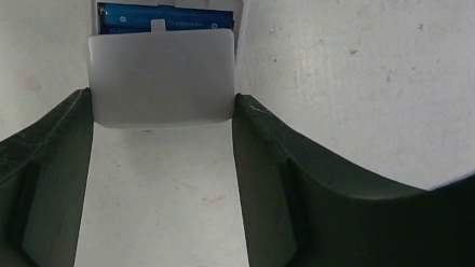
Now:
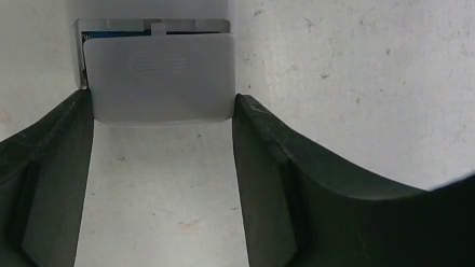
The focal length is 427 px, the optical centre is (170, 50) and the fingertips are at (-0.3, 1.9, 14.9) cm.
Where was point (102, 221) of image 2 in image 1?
[127, 193]
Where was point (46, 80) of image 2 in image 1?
[74, 49]
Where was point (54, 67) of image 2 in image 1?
[81, 36]
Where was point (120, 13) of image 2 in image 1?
out of view
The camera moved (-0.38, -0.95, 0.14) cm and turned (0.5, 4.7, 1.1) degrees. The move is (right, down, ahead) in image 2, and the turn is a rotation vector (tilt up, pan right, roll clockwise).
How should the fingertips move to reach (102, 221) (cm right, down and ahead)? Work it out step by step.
Match in image 1: (127, 193)
Lens distortion: small
With the camera's turn undone = (127, 193) rotated by (-0.5, -4.7, -1.1) degrees = (94, 200)
Parallax in y = 200 - 221 = -21 px
Pixels from centre = 200 - 50 = 150 px
Depth = (focal length × move down - pixels from centre × move ahead) / parallax = (427 × (-0.95) - 150 × 0.14) / (-21) = (-405.65 - 21) / (-21) = -426.65 / (-21) = 20.3 cm
Right of the camera = (x - centre x) × depth / focal length = (102 - 170) × 20.3 / 427 = -3.2 cm
Down from the camera = (y - centre y) × depth / focal length = (221 - 50) × 20.3 / 427 = 8.1 cm
Offset = (right, down, depth) - fingertips = (-3.2, 8.1, 20.3) - (-0.3, 1.9, 14.9) = (-2.9, 6.2, 5.4) cm
Is that point where the fingertips would close? no
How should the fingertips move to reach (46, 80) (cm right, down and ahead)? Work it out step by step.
Match in image 1: (74, 49)
Lens distortion: small
With the camera's turn undone = (74, 49) rotated by (-0.5, -4.7, -1.1) degrees = (36, 55)
Parallax in y = 55 - 80 = -25 px
Pixels from centre = 55 - 50 = 5 px
Depth = (focal length × move down - pixels from centre × move ahead) / parallax = (427 × (-0.95) - 5 × 0.14) / (-25) = (-405.65 - 0.7) / (-25) = -406.35 / (-25) = 16.3 cm
Right of the camera = (x - centre x) × depth / focal length = (46 - 170) × 16.3 / 427 = -4.7 cm
Down from the camera = (y - centre y) × depth / focal length = (80 - 50) × 16.3 / 427 = 1.1 cm
Offset = (right, down, depth) - fingertips = (-4.7, 1.1, 16.3) - (-0.3, 1.9, 14.9) = (-4.4, -0.8, 1.4) cm
Is that point where the fingertips would close? maybe
